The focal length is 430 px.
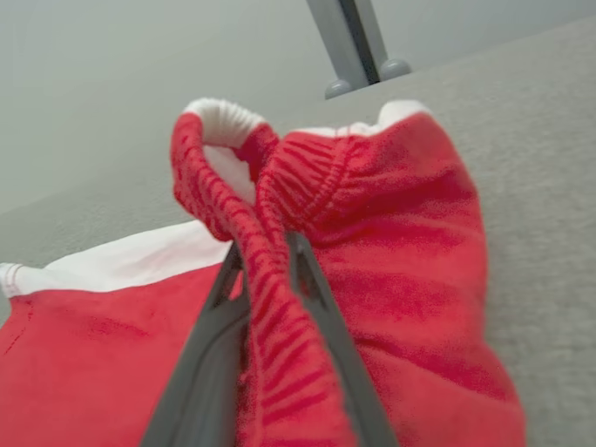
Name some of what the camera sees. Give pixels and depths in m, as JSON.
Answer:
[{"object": "garment", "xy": [91, 366], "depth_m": 0.174}]

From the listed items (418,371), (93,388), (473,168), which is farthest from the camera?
(473,168)

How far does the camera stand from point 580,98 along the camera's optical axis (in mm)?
191

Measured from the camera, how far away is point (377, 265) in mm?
128

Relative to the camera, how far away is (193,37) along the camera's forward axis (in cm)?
56.3

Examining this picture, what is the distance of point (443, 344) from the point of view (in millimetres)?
108

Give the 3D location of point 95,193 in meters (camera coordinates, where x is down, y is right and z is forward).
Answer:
(-0.028, -0.183, 0.375)

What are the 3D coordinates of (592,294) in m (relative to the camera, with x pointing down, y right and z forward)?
(0.020, 0.085, 0.126)

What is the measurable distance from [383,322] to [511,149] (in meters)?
0.112

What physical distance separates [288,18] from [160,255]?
1.432ft

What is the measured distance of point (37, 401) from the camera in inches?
6.72

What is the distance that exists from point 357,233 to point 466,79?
0.534 feet

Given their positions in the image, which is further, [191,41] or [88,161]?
[88,161]

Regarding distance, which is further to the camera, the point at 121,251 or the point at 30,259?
the point at 30,259

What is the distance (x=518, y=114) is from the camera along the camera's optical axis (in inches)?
7.91

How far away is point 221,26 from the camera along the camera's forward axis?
1.806ft

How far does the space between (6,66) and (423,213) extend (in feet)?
2.370

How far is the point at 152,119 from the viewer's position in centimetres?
65.5
